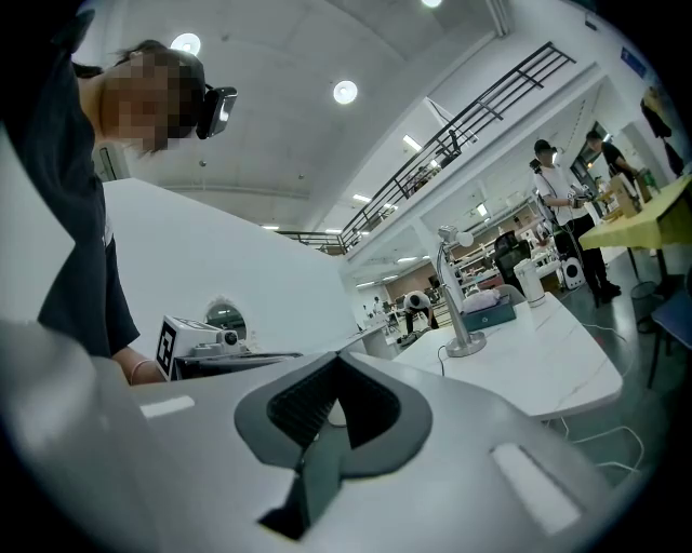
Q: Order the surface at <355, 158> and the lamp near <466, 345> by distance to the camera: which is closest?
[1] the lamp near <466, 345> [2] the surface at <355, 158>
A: 1
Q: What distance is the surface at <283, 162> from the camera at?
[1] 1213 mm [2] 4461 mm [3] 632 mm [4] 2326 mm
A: 2
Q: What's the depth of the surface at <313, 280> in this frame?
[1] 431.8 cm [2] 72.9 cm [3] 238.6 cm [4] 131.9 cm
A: 3
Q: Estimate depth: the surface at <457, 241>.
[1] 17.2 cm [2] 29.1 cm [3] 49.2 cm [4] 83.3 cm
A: 3
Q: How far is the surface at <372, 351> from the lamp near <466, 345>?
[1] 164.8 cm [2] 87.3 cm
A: 1
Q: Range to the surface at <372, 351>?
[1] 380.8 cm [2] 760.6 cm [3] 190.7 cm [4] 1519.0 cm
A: 3
